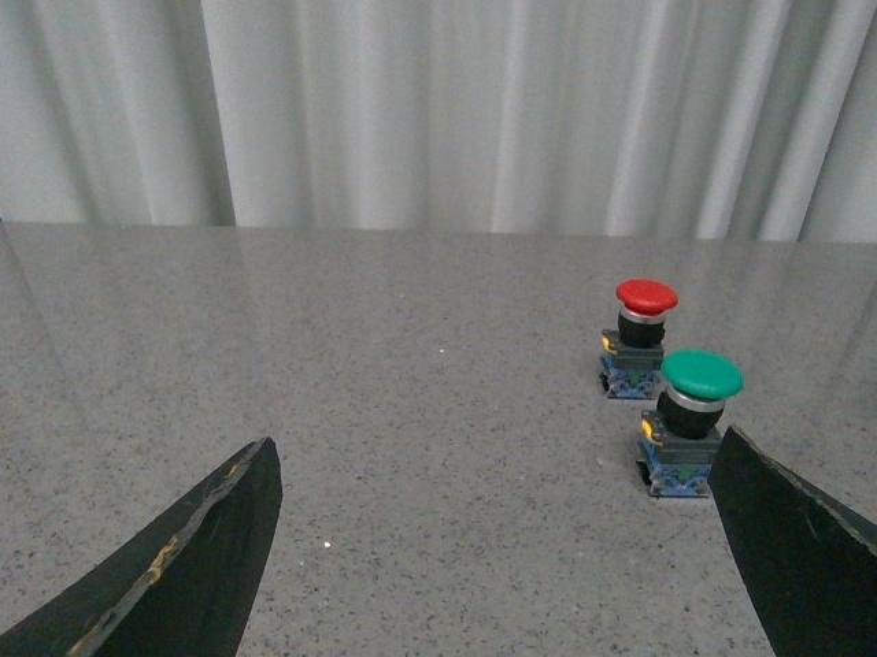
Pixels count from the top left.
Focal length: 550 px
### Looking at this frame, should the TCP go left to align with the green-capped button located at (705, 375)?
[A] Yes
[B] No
B

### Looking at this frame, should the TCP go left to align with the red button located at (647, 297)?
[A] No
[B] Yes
A

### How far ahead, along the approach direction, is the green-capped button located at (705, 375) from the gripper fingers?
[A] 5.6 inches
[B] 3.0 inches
A

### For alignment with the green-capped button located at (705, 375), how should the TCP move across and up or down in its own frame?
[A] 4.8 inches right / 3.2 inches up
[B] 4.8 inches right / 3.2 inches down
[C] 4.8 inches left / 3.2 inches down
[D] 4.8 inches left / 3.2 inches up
B

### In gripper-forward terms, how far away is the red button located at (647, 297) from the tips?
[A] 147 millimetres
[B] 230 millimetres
B

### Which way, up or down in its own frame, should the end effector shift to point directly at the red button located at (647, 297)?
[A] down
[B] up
A

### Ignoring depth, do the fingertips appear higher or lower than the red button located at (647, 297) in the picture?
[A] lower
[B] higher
A

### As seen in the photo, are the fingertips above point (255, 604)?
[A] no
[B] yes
B

